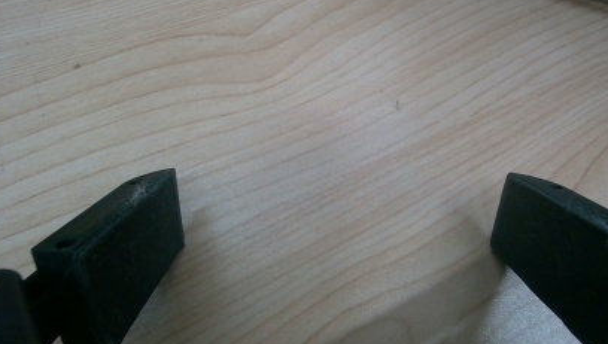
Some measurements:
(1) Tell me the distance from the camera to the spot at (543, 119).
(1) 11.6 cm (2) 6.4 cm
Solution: (1) 11.6 cm
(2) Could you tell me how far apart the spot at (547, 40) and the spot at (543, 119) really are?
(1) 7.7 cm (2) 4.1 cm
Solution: (2) 4.1 cm
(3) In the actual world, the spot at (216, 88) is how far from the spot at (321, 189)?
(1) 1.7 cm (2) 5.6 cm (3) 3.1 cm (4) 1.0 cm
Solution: (2) 5.6 cm
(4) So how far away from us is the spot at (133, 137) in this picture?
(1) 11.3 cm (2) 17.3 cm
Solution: (1) 11.3 cm
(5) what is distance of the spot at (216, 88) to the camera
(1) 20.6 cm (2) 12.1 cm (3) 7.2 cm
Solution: (2) 12.1 cm
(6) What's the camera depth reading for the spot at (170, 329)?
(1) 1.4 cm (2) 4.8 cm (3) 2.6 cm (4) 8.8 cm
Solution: (4) 8.8 cm
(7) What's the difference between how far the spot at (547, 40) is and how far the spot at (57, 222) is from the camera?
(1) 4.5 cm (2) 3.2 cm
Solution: (2) 3.2 cm
